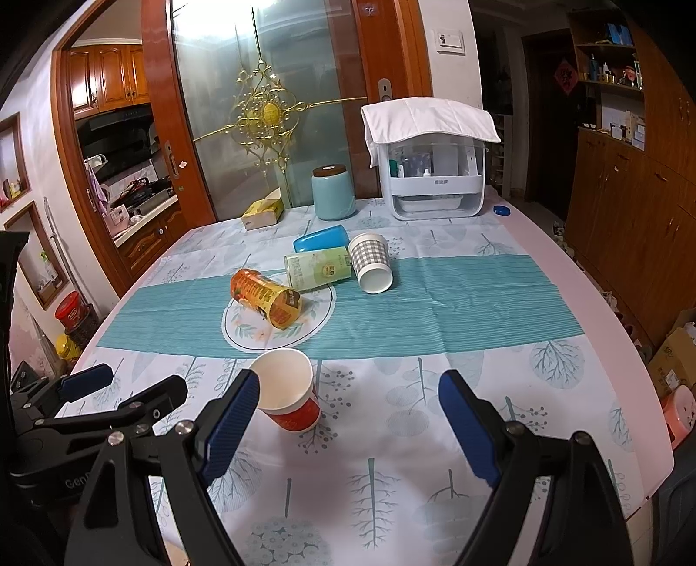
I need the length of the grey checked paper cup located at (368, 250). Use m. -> 0.104
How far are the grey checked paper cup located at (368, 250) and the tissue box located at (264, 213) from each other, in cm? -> 43.3
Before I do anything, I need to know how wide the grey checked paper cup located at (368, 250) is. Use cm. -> 5.8
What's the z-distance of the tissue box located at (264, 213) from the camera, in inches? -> 28.0
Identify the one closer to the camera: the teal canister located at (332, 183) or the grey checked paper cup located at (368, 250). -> grey checked paper cup
